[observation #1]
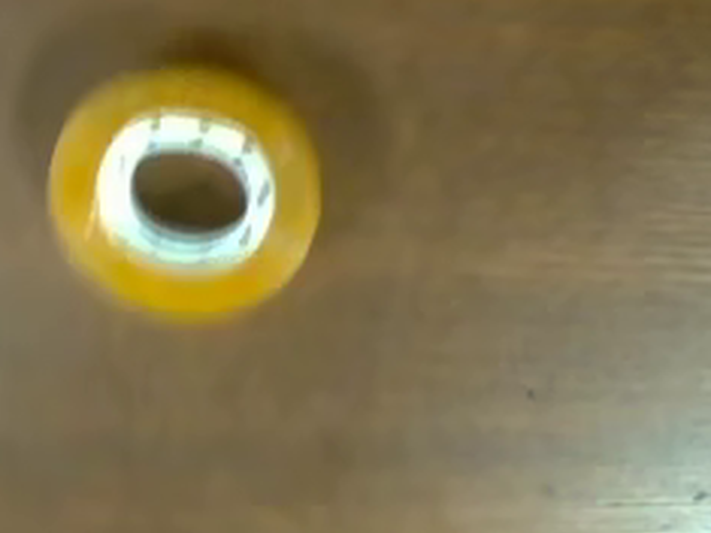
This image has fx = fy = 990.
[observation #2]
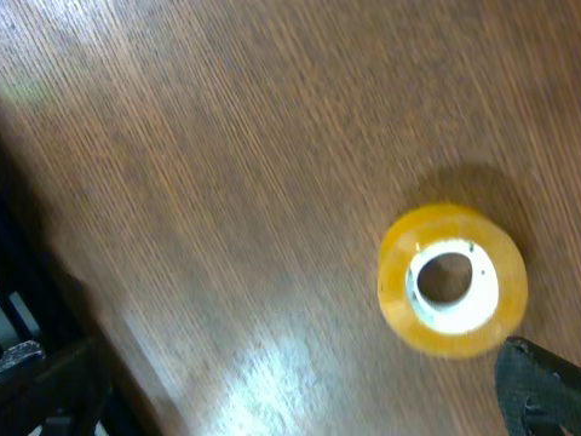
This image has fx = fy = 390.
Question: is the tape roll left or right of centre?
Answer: Right

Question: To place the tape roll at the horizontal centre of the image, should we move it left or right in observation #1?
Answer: Right

